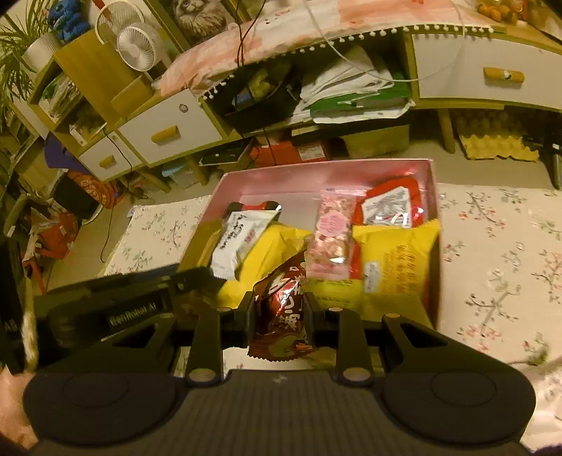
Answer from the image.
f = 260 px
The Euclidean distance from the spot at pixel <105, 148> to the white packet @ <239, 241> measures ninety-three centimetres.
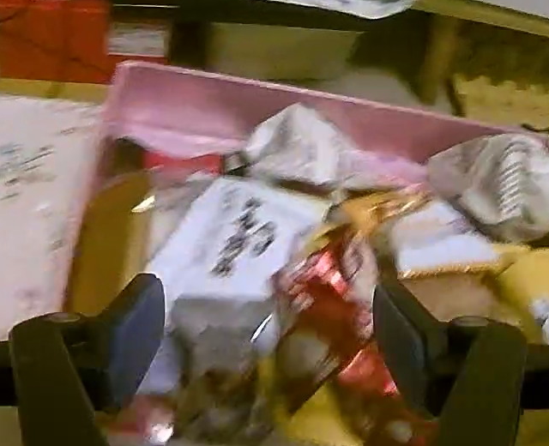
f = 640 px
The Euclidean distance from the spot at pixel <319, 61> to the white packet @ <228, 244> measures sixty-four centimetres.
